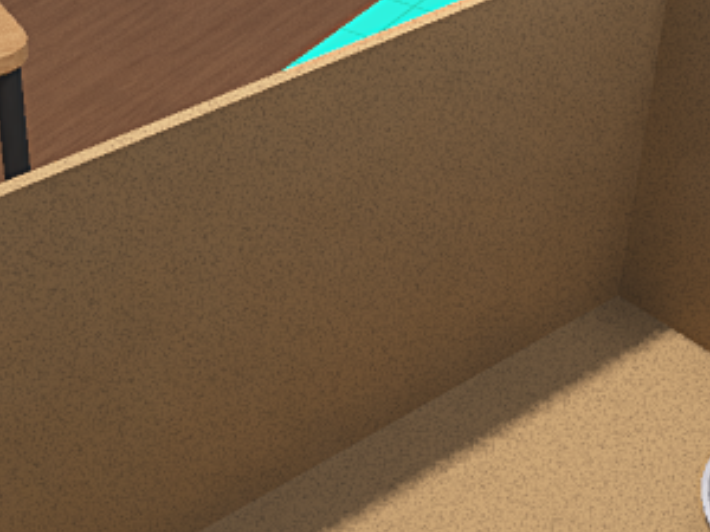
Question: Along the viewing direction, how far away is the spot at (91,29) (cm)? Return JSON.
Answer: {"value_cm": 268.7}

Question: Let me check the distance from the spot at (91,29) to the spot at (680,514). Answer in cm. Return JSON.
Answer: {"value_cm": 203.8}

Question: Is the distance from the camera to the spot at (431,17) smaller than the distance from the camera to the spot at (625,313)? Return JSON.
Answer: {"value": true}

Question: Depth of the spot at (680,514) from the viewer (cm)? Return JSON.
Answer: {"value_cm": 79.1}

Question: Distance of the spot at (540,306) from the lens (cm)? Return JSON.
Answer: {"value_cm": 87.8}

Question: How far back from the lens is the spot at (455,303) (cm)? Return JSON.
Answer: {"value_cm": 82.4}

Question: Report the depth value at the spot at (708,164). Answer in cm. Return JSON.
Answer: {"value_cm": 84.1}

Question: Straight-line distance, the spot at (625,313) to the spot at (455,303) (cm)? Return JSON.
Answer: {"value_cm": 13.2}

